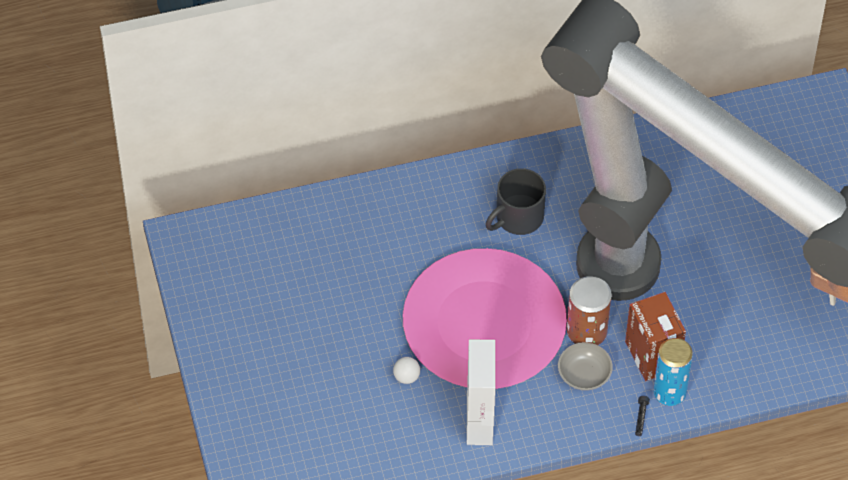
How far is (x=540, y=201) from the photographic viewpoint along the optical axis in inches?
199.70

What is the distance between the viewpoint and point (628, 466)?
5767 millimetres

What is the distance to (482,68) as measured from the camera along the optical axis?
5.283 metres

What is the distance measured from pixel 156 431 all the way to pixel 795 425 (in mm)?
1199

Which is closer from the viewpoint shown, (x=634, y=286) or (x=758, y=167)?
(x=758, y=167)

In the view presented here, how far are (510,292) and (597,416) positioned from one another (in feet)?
0.873

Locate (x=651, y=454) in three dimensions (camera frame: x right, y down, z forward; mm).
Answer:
(425, 400, 5780)

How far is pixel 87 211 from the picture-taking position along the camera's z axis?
19.884 feet

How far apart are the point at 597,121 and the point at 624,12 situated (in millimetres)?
190

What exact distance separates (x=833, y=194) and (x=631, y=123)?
349 millimetres

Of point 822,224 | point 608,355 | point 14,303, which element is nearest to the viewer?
point 822,224

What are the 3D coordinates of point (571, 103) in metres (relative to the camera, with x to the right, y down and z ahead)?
(0.259, -0.240, 5.446)

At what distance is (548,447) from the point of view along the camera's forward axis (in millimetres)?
4920

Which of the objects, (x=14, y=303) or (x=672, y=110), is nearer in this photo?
(x=672, y=110)

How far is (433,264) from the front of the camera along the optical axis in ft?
16.675

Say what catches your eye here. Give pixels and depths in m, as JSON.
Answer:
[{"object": "box", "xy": [480, 392], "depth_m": 4.778}, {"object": "bolt", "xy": [641, 414], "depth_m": 4.936}]

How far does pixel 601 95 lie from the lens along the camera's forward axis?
468.2cm

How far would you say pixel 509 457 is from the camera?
16.110ft
